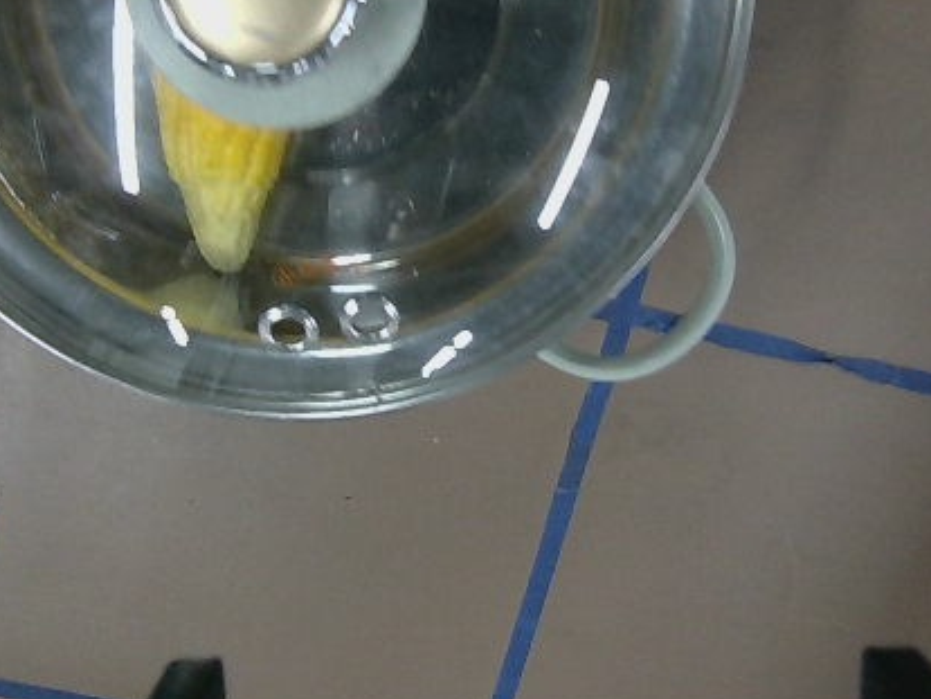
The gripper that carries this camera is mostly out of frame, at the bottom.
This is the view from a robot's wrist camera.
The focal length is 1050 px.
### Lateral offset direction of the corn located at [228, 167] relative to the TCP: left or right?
left

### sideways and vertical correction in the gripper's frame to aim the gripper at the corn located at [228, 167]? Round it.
8 centimetres to the left, 8 centimetres up

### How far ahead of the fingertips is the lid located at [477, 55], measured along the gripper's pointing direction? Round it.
approximately 23 centimetres

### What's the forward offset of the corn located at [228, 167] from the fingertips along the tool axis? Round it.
approximately 16 centimetres

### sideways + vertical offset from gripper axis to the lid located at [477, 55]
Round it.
1 centimetre to the left, 12 centimetres up

